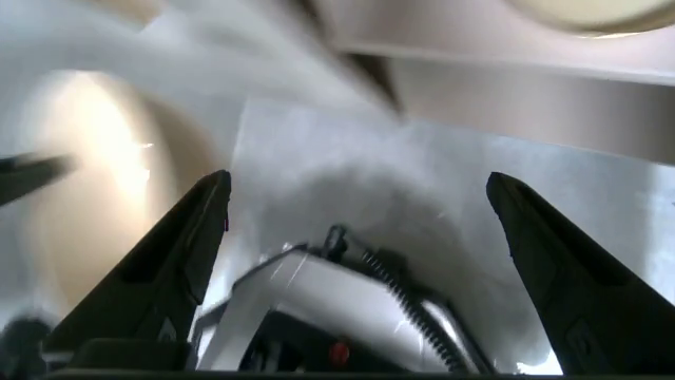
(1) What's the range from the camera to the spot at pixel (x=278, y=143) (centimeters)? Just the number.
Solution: 81.5
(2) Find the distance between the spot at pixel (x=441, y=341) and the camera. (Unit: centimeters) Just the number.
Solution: 41.9
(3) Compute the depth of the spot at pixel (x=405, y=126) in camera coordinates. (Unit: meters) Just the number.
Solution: 0.695
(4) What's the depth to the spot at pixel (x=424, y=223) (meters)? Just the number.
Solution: 0.681
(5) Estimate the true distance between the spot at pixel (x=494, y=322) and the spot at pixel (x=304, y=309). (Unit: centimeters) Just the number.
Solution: 36.3
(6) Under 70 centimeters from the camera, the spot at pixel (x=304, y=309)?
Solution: Yep
